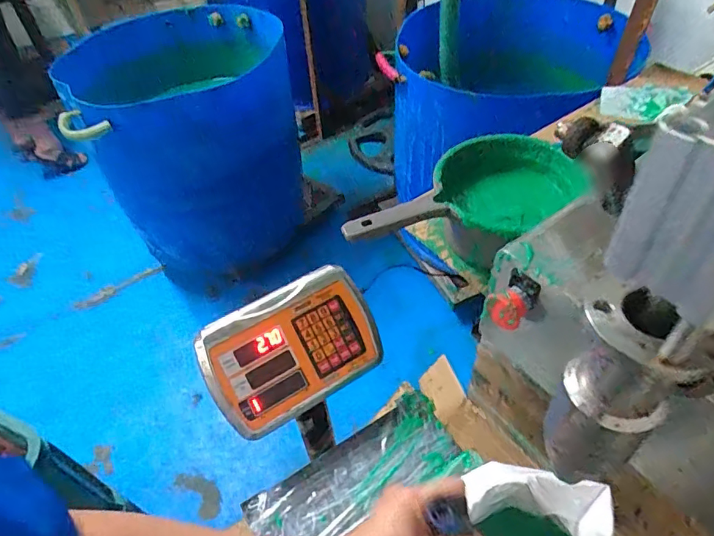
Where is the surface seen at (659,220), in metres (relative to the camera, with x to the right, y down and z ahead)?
(0.092, -0.014, 0.150)

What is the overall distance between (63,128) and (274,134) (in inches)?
22.84

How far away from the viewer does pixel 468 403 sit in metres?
1.073

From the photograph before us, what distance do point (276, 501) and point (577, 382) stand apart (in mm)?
559

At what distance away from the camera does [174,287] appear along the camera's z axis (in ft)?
5.380

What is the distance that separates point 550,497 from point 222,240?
1.370m

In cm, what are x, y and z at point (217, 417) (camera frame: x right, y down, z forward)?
(-38.0, 40.7, 131.7)

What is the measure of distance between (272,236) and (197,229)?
27.1 cm

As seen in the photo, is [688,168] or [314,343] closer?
[688,168]

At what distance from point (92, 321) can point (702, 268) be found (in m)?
1.710

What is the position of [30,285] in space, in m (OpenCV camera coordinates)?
(-1.164, 0.062, 1.714)

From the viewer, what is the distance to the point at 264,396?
0.661m

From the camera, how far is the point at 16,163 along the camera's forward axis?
79.31 inches

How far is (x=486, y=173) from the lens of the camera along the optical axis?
668 mm

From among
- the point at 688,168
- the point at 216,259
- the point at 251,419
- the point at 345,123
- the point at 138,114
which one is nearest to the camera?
the point at 688,168

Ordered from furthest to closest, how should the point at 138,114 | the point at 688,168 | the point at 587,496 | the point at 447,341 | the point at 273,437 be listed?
the point at 447,341 > the point at 273,437 > the point at 138,114 > the point at 587,496 > the point at 688,168

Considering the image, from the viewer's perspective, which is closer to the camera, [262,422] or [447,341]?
[262,422]

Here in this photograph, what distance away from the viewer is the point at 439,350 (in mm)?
1382

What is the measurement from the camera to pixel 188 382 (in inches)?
55.68

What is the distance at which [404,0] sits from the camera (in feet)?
4.499

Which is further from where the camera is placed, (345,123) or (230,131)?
(345,123)

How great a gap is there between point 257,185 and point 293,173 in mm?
130

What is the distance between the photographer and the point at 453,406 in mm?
1113
